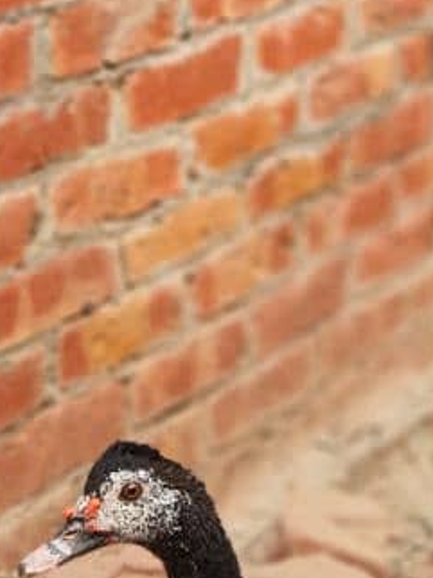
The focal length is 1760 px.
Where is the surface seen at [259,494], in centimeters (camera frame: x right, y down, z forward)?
(11, 50, 429)

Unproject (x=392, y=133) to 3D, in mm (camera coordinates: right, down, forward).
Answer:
(467, -412, 4666)

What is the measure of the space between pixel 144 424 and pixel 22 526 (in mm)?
428

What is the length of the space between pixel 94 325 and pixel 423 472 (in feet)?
4.04

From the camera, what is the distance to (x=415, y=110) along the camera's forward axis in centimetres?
474

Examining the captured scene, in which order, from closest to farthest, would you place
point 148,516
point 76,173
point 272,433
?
point 148,516
point 76,173
point 272,433

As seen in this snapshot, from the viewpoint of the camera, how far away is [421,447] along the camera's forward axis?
4.73 meters

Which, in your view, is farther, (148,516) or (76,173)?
(76,173)

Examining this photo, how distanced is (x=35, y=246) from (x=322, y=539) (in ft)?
3.26

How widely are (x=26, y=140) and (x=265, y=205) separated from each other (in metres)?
0.88

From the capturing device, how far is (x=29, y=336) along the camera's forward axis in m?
3.60

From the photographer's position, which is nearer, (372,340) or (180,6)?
(180,6)

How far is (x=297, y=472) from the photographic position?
4.41 meters

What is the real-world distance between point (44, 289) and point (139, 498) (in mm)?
906

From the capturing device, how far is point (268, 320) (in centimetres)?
431

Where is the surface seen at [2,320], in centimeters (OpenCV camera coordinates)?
(-43, 6, 352)

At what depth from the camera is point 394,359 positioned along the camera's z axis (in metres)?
4.87

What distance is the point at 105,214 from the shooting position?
3.75 m

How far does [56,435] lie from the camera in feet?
12.2

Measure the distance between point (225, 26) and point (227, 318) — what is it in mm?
688

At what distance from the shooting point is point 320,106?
4.36 m

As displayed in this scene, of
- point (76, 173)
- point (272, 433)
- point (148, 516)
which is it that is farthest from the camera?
point (272, 433)

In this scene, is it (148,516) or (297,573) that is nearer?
(148,516)
